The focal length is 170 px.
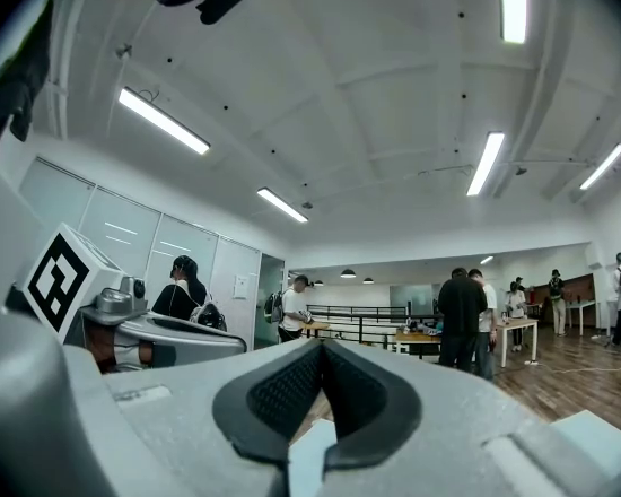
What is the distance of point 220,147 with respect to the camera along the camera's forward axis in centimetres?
249.7

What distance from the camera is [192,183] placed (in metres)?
2.61

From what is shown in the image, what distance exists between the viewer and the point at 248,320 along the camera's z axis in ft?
10.91

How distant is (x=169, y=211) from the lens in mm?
2275

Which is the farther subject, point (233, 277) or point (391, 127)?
point (233, 277)

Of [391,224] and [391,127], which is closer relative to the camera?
[391,127]

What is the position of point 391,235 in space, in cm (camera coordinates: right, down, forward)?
(180.1, -29.9, 356.3)

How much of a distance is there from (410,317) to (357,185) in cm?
275.6

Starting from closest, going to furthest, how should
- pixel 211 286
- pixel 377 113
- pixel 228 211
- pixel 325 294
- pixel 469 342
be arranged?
pixel 469 342 → pixel 377 113 → pixel 211 286 → pixel 228 211 → pixel 325 294

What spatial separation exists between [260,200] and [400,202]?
3.28 metres

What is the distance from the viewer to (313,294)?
25.689 ft

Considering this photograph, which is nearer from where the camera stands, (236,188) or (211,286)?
(211,286)

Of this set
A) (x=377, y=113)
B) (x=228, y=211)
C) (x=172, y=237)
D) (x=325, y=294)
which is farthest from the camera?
(x=325, y=294)

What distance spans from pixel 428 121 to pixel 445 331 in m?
2.83

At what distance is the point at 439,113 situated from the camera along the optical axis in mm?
1587

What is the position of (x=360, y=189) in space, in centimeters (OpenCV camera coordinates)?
(106.8, -128.6, 347.2)

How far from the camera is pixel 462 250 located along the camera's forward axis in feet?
8.82

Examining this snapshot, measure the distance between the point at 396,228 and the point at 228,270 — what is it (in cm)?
362.9

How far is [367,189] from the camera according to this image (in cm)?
343.0

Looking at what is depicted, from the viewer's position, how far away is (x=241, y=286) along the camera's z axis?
3.29 m

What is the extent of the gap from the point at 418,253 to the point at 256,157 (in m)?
3.64

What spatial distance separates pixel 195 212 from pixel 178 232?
463 mm

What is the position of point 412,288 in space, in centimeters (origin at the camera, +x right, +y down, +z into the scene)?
(468.3, 184.3, 693.1)
